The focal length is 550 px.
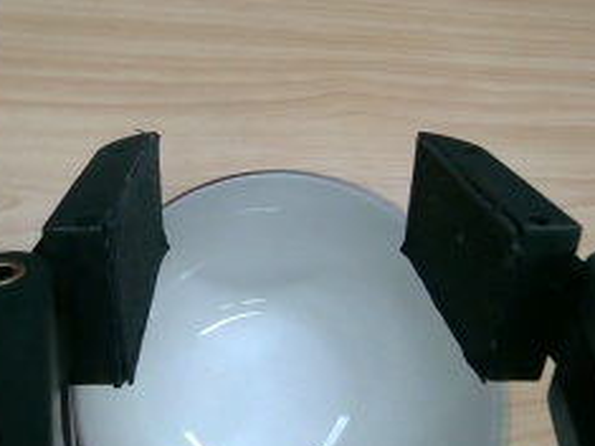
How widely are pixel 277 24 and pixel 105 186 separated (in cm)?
22.8

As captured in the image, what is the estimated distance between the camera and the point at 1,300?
0.218 feet

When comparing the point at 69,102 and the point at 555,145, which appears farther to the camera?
the point at 555,145

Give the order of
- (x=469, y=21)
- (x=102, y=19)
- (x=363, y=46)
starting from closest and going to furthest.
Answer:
1. (x=102, y=19)
2. (x=363, y=46)
3. (x=469, y=21)

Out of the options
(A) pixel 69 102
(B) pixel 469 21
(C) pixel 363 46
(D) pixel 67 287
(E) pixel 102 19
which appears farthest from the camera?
(B) pixel 469 21

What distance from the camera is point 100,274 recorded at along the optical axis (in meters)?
0.08

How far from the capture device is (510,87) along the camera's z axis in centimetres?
31.1

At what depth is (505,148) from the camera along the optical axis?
29.1 centimetres

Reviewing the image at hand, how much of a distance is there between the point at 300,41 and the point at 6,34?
0.482ft

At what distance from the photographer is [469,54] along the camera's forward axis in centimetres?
31.5

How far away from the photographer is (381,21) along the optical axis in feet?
1.02

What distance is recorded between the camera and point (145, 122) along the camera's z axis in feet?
0.81

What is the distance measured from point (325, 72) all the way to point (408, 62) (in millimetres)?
50

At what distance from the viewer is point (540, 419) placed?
9.18 inches

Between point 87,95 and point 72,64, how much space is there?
0.02 meters

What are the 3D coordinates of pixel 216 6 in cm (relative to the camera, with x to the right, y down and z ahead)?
(-4.4, -11.6, 28.7)

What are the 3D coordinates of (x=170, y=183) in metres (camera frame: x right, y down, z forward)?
(-0.056, -0.017, 0.237)

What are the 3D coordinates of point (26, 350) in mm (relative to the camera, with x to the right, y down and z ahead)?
(-30, 14, 59)

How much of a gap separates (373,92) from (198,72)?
0.09 meters

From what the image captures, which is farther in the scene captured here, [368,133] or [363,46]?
[363,46]

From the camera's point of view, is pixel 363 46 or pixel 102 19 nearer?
pixel 102 19

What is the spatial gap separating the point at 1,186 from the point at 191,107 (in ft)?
0.30

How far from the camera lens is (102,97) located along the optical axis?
24.8 cm
